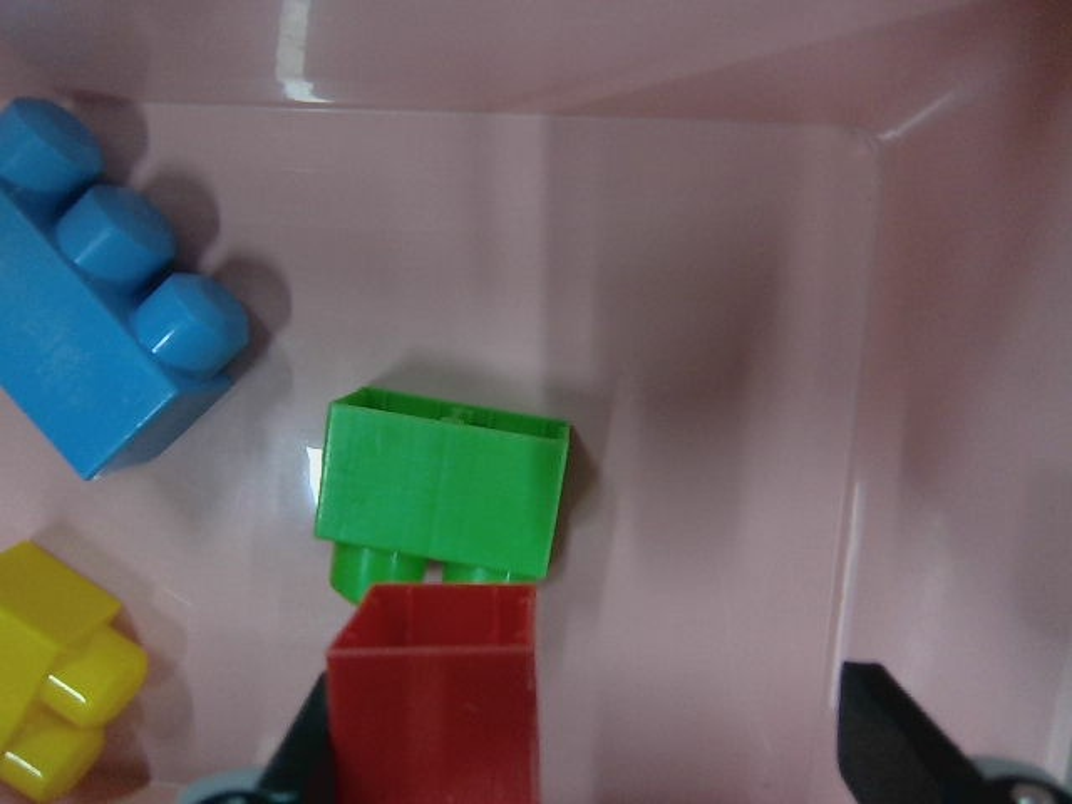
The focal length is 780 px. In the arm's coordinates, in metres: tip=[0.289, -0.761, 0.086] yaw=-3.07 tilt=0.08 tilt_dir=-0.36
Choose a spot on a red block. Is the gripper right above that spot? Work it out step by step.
Red block: at (432, 660)
Where the gripper would land: (598, 568)
Error right in the image ≈ -0.025 m
Error up in the image ≈ 0.022 m (measured in the arm's xy plane; from this camera angle, the point appears below the landing spot)
Image right, in the arm's axes = (cos(yaw), sin(yaw)) = (cos(-3.07), sin(-3.07)) = (-0.997, -0.072)
Image up, in the arm's axes = (-sin(yaw), cos(yaw)) = (0.072, -0.997)
Move = error right × image right + error up × image up = -0.025 × (-0.997, -0.072) + 0.022 × (0.072, -0.997) = (0.027, -0.020) m
Target = tip + move = (0.289, -0.761) + (0.027, -0.020) = (0.316, -0.781) m
Distance to move = √(0.027² + (-0.020)²) = 0.034 m
Lined up (within 0.02 m)? 0.034 ≥ 0.02, so no
